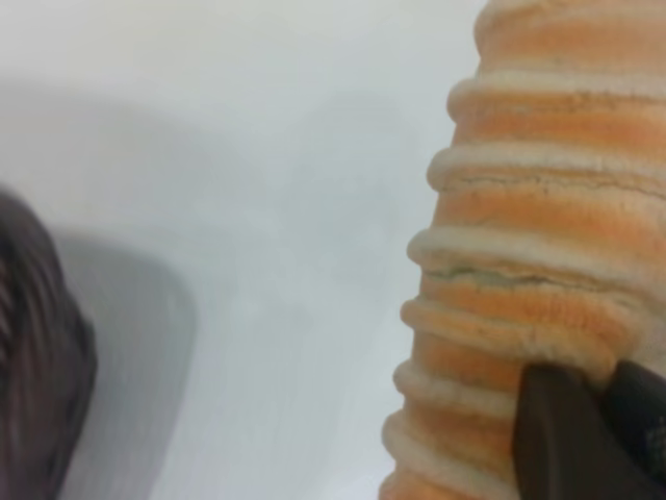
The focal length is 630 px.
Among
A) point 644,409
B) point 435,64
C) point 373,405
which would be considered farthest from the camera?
point 435,64

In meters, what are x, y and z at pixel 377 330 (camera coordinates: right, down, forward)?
(0.020, 0.031, 0.261)

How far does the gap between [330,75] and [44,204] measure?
143mm

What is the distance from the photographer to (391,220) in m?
0.269

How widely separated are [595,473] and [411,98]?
0.213 meters

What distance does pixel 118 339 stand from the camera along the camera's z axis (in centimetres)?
27.5

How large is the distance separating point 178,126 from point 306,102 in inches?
2.37

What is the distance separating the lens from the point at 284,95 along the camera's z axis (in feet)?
0.942

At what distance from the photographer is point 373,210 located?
27.1cm

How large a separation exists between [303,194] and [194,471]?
0.124 m

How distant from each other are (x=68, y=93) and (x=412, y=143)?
0.165 m

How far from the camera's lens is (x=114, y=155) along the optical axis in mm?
293

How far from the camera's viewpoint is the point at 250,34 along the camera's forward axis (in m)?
0.294

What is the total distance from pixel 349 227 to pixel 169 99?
105mm

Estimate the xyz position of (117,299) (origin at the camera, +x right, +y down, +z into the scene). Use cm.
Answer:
(-9.2, 1.9, 27.9)

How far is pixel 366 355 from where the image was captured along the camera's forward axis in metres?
0.259

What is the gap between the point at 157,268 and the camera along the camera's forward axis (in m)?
0.279

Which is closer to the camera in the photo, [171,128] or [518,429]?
[518,429]

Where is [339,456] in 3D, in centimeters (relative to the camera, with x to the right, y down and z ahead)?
(0.5, 8.0, 25.2)

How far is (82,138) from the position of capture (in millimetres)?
297

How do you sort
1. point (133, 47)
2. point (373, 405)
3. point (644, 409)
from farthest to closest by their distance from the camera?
point (133, 47) → point (373, 405) → point (644, 409)

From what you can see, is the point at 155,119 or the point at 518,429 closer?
the point at 518,429

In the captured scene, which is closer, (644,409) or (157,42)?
(644,409)
